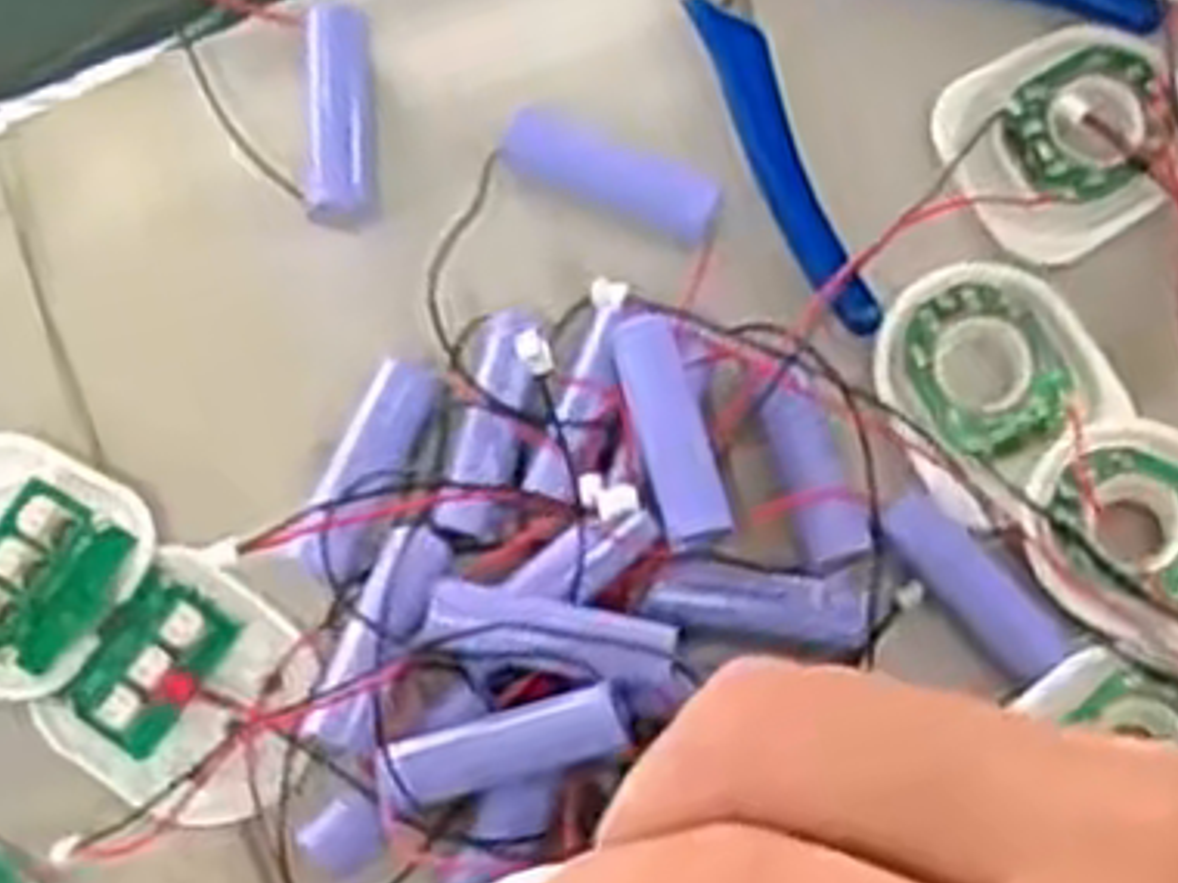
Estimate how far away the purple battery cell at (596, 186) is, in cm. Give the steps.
Opposite edges: (502, 133), (718, 219)
True size ≈ 5.1 cm
Apparent size = √((718 − 502)² + (219 − 133)²) = 232 px
Focal length ≈ 1930 px
Distance = focal length × true size ÷ apparent size = 1930 × 5.1 ÷ 232 = 42.4 cm
